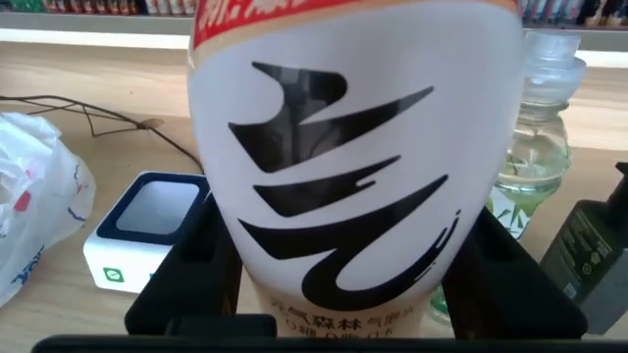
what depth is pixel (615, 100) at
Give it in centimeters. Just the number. 46.9
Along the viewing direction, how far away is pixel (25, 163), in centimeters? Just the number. 36.4
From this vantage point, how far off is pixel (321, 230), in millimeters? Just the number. 67
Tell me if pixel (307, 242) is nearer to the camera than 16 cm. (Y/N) Y
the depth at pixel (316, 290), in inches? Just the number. 3.1
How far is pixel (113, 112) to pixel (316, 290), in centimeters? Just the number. 66.6
